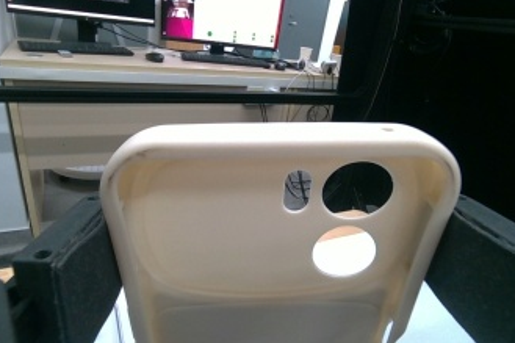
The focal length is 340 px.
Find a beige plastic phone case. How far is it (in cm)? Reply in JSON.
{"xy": [240, 307], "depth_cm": 9.0}
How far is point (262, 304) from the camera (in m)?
0.09
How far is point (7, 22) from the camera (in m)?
1.38
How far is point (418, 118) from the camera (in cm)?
152.3
